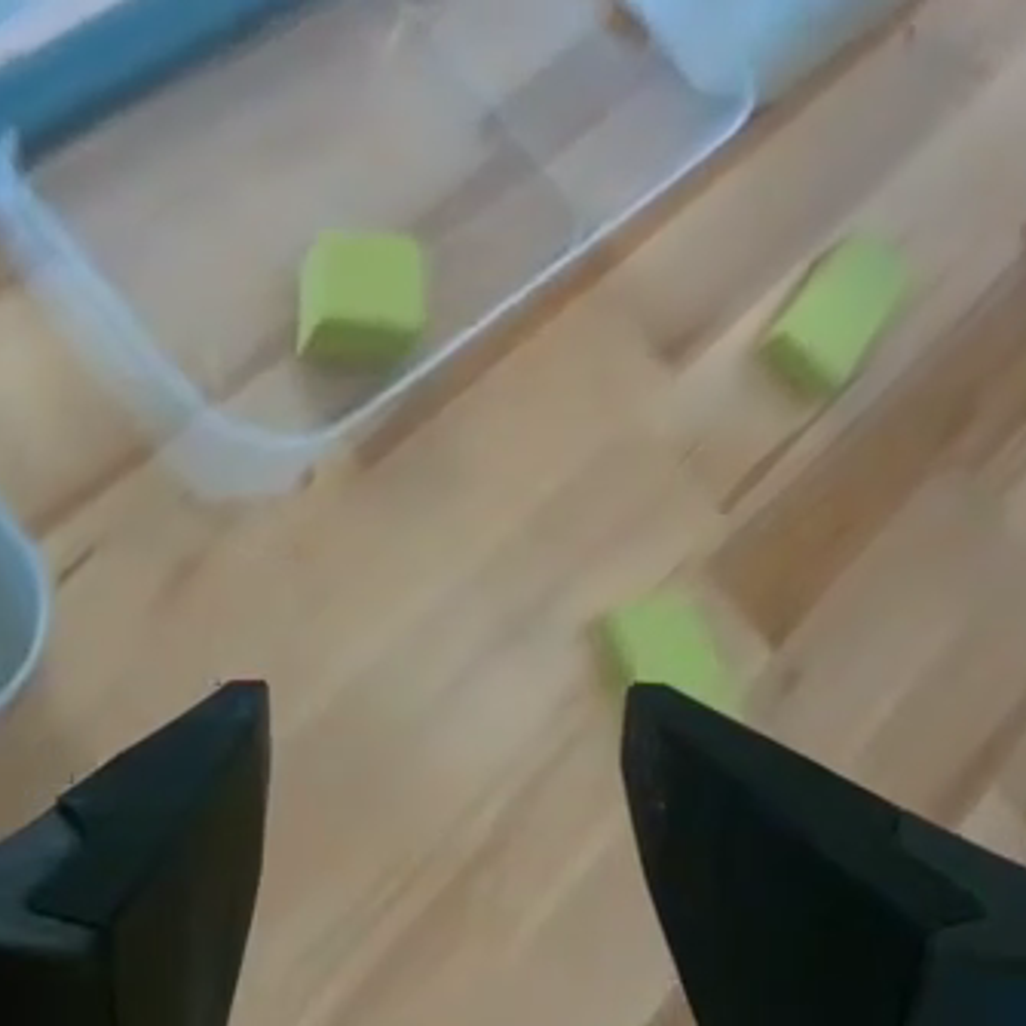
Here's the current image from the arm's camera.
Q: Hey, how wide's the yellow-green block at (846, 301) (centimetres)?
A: 3cm.
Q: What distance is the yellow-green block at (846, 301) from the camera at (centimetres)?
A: 35cm.
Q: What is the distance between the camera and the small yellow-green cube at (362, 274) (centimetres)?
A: 28cm.
